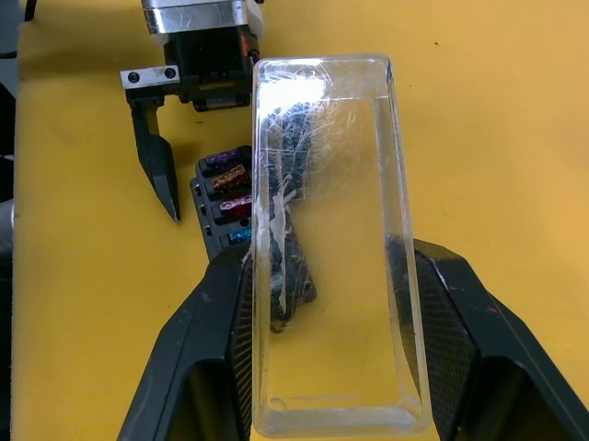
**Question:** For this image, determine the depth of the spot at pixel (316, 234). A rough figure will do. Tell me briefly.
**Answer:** The spot at pixel (316, 234) sits 4 inches from the camera.

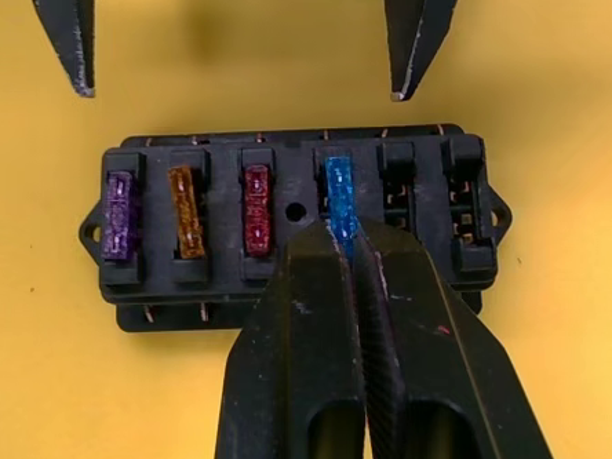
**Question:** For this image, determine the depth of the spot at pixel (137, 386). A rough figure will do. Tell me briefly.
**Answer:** The spot at pixel (137, 386) sits 5 inches from the camera.

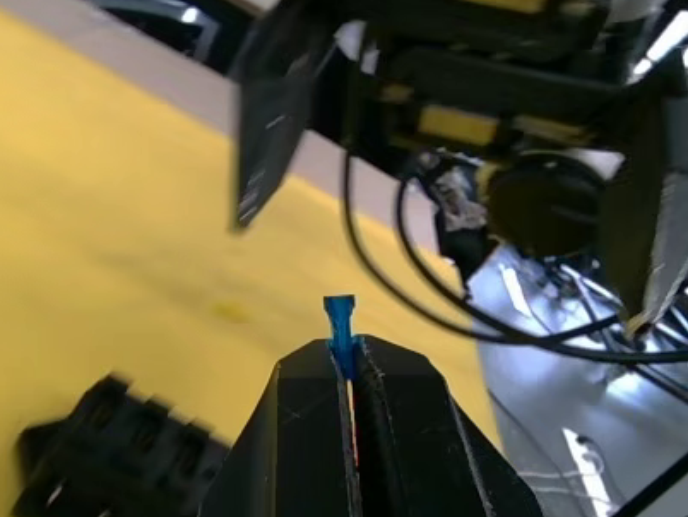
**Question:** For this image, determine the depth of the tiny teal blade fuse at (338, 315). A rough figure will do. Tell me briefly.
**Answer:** The tiny teal blade fuse at (338, 315) sits 4 inches from the camera.

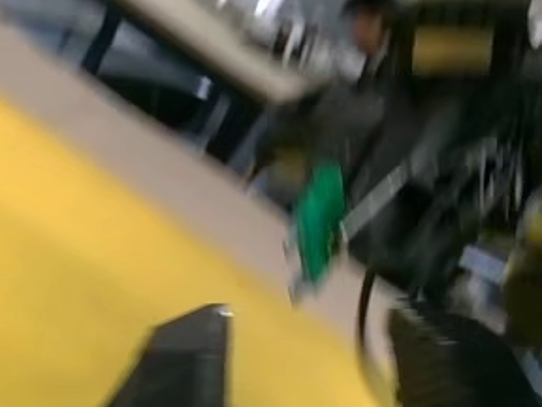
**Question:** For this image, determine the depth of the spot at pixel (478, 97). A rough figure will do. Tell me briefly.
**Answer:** The spot at pixel (478, 97) sits 7 inches from the camera.

